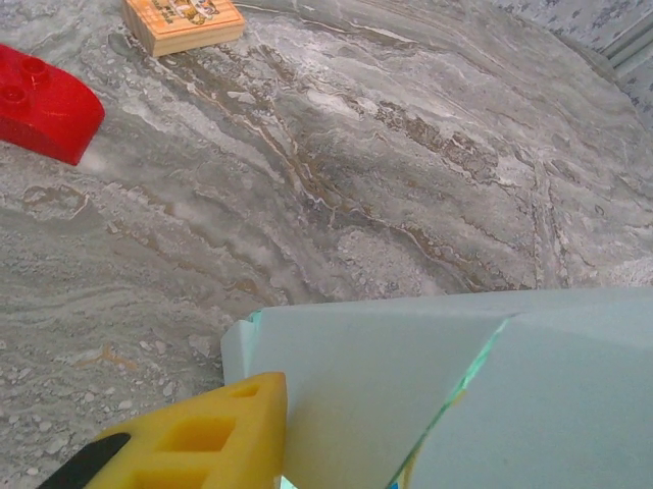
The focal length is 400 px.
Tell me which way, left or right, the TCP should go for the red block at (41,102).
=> My answer: left.
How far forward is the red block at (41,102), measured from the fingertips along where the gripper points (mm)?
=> Roughly 98 millimeters ahead of the tips.
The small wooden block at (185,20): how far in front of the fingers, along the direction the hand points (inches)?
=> 7.0 inches along the approach axis.
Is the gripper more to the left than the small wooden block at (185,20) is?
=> No.
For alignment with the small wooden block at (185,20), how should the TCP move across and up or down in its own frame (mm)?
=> Move the gripper 83 millimeters left and 89 millimeters up.
